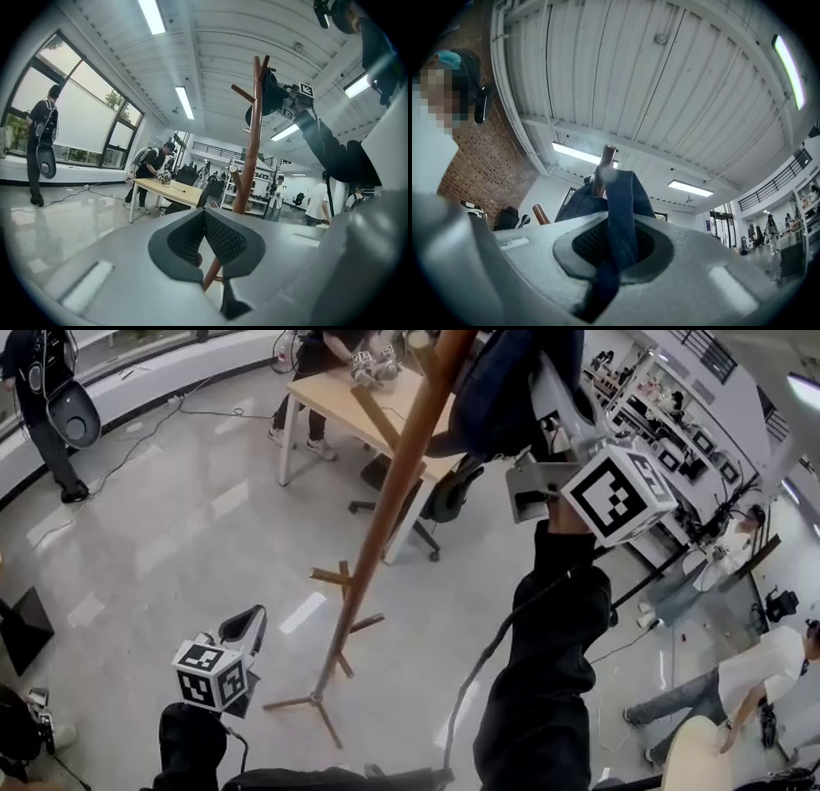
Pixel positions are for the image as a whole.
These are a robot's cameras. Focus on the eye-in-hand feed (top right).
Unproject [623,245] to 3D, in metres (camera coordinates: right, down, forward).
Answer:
(0.004, 0.078, 0.078)

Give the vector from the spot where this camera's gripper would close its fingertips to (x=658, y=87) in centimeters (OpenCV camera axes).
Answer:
(44.2, -92.4, 74.6)

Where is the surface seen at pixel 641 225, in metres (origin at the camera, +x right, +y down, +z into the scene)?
(0.022, 0.058, 0.084)

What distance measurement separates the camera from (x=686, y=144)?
1293mm

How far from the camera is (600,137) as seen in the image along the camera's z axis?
4.496 feet

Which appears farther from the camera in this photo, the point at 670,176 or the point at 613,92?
the point at 670,176

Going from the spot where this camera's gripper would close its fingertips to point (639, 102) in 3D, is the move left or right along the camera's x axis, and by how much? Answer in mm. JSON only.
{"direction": "right", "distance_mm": 252}

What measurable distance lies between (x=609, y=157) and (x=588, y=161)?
58.76 inches

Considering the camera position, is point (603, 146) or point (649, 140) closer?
point (649, 140)

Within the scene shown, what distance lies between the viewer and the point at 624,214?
0.305 ft

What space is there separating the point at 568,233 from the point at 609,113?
1.407 meters

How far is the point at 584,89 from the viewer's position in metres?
1.018

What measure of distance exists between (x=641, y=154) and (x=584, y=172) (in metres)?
1.780

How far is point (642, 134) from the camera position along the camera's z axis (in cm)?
136.9

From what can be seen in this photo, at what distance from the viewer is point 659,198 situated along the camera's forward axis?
2.813 metres

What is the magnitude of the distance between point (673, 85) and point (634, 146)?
0.927 meters

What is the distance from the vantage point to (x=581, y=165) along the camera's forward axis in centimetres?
234.3

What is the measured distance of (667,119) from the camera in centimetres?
111.0

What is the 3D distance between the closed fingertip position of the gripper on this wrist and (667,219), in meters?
3.585

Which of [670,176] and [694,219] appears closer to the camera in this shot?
[670,176]

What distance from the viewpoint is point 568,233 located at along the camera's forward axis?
0.066 m

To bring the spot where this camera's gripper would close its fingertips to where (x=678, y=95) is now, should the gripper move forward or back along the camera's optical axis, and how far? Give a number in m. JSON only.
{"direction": "forward", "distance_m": 0.748}

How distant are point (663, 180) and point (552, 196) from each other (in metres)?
3.102

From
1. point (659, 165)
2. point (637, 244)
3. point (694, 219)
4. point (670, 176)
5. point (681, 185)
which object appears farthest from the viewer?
point (694, 219)

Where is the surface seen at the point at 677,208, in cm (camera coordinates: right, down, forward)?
(199.7, 146.6, 285.2)

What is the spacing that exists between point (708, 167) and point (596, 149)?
223.1 centimetres

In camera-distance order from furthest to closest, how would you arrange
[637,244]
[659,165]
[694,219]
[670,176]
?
[694,219] → [670,176] → [659,165] → [637,244]
